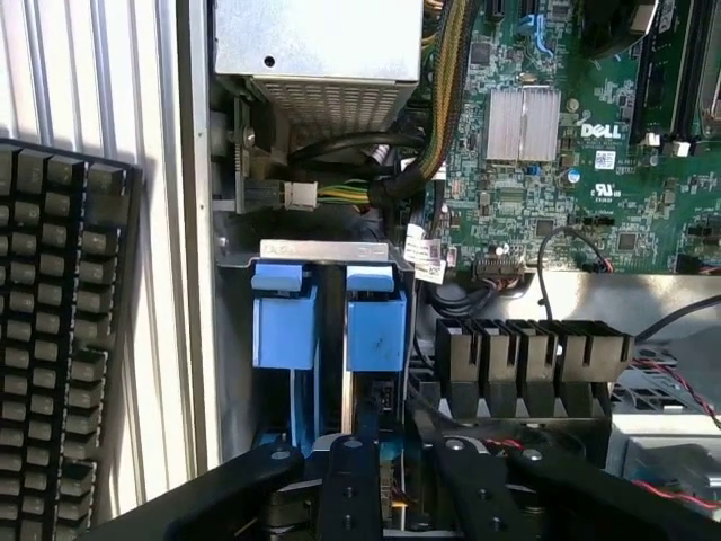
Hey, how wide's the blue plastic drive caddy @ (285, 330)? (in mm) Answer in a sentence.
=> To fit around the blue plastic drive caddy @ (285, 330), the fingers should spread 21mm.
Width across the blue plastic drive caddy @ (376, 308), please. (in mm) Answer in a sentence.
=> A gripper closing on the blue plastic drive caddy @ (376, 308) needs an opening of about 21mm.
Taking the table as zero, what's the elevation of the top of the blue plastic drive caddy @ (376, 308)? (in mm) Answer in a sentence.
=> The top of the blue plastic drive caddy @ (376, 308) is 161mm above the table.
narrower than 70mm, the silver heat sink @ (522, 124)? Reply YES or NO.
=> YES
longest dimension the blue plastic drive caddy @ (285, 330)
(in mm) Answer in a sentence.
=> The estimated length of the blue plastic drive caddy @ (285, 330) is 38mm.
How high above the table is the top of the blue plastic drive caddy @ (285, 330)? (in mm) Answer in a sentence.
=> Measured up from the table, the highest point of the blue plastic drive caddy @ (285, 330) is at 162mm.
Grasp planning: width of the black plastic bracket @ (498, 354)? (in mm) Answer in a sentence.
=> The true width of the black plastic bracket @ (498, 354) is 19mm.
